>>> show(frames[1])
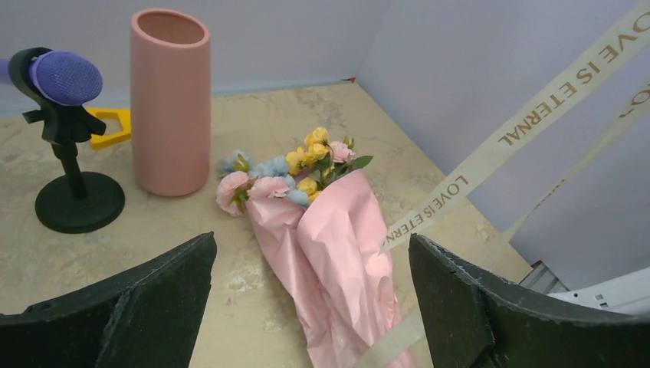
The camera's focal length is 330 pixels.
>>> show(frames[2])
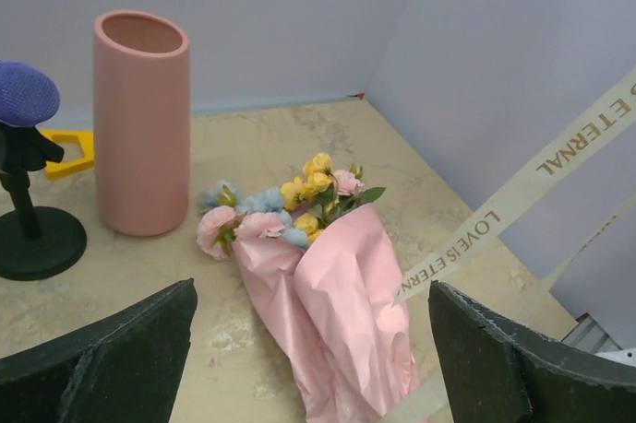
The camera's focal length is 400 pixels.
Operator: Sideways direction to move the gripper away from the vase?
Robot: right
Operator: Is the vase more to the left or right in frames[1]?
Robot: left
